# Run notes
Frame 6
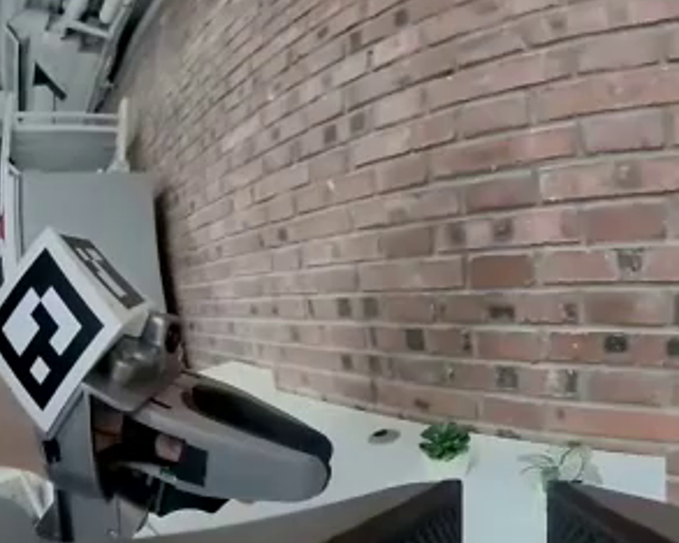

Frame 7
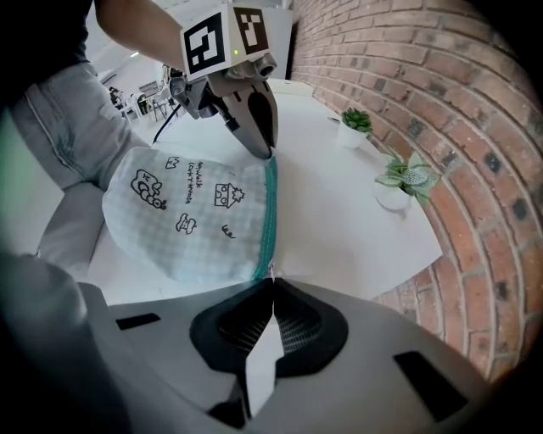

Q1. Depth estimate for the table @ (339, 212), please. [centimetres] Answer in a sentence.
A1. In camera coordinates, the table @ (339, 212) has a depth of 15.2 centimetres.

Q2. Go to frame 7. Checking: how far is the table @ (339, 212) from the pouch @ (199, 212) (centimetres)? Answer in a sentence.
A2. The table @ (339, 212) and the pouch @ (199, 212) sit about 15.8 centimetres from each other.

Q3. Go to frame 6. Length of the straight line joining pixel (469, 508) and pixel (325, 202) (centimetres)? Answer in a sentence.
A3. Measured in 3D, the distance from pixel (469, 508) to pixel (325, 202) is 62.7 centimetres.

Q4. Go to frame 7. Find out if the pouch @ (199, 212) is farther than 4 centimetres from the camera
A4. yes

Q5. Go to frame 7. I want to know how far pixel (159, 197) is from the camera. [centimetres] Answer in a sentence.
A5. The distance between the camera and pixel (159, 197) comes out to 9.9 centimetres.

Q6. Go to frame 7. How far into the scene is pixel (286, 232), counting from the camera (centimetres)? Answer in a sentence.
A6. Pixel (286, 232) appears at a camera distance of 13.1 centimetres.

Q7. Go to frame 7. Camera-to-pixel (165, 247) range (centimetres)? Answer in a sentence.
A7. From where the picture was taken, pixel (165, 247) is about 8.7 centimetres away.

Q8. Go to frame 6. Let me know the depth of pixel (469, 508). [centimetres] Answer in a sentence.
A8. Pixel (469, 508) is at a depth of 36.2 centimetres.

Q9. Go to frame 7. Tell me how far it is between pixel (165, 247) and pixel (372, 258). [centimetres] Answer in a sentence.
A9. As the crow flies, pixel (165, 247) to pixel (372, 258) is 20.9 centimetres.

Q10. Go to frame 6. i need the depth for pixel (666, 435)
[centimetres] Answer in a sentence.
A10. The camera sees pixel (666, 435) at a depth of 29.7 centimetres.

